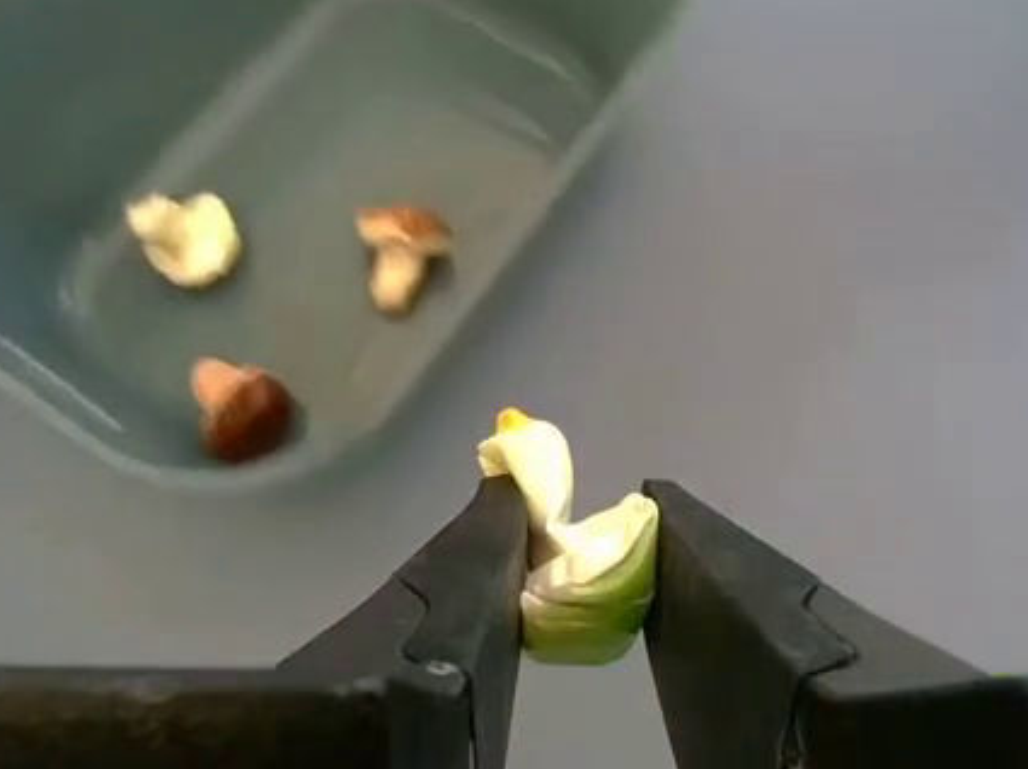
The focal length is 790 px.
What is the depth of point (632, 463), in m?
0.24
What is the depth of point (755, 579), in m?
0.07
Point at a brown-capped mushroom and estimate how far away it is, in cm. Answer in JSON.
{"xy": [407, 238], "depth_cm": 23.5}
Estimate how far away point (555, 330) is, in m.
0.25
